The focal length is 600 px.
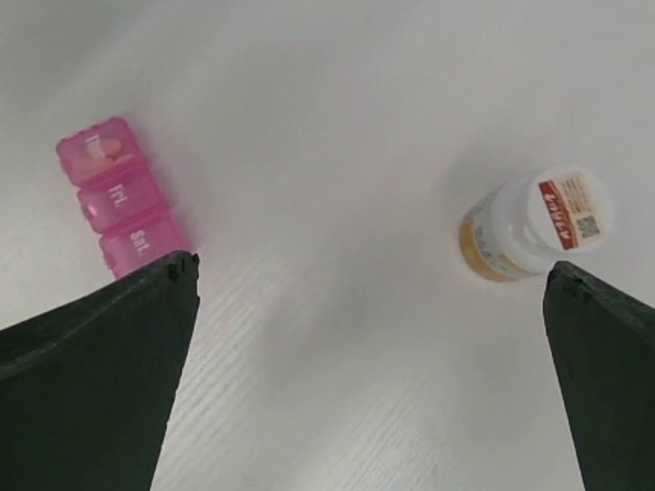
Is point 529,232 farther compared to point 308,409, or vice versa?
point 308,409

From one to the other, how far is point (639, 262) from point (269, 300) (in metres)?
0.221

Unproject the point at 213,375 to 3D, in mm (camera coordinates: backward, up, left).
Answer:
(-334, -70, 61)

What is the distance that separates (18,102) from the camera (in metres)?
0.350

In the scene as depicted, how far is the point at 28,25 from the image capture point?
356mm

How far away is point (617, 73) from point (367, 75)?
6.39 inches

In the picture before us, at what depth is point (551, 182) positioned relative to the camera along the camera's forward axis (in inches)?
9.47

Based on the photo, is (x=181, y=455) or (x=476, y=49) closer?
(x=181, y=455)

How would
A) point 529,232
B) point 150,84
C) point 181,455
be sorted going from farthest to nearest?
point 150,84 → point 181,455 → point 529,232

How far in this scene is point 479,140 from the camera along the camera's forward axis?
0.352m

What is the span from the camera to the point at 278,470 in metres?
0.329

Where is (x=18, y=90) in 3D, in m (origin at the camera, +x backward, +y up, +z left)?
(-0.351, 0.090, 0.178)

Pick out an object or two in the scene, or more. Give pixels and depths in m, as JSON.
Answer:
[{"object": "white bottle", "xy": [528, 226], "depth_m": 0.240}]

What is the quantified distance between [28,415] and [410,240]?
27.5cm

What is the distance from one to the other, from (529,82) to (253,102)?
0.172 metres

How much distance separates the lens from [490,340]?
13.32 inches

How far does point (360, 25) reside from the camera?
1.180ft

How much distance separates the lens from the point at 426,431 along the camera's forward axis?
1.089ft
